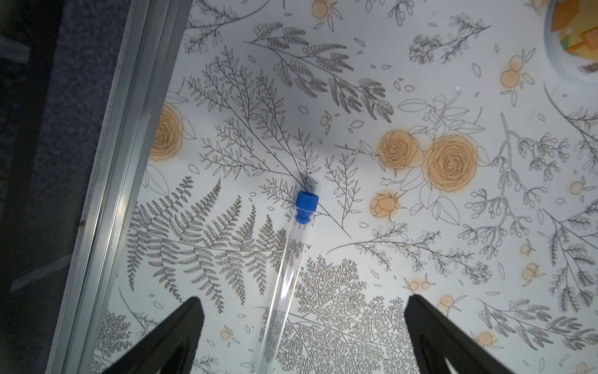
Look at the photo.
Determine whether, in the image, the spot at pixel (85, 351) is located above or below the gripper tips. below
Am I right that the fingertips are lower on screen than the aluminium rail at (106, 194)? yes
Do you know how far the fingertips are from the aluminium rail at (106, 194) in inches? 8.3 in
